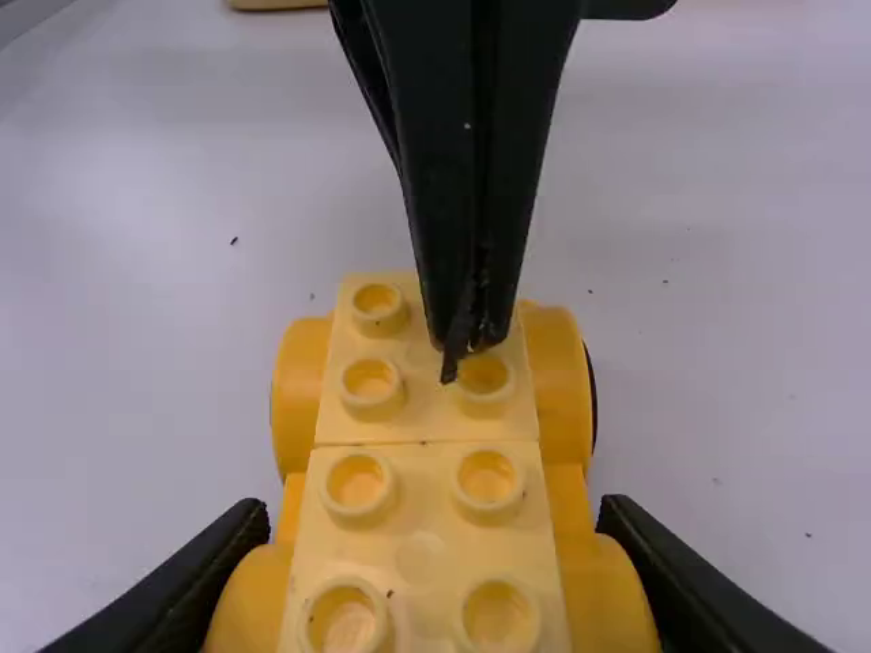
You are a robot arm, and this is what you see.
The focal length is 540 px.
side shift to align with the paler yellow block at pixel (425, 551) (mm): left: 2
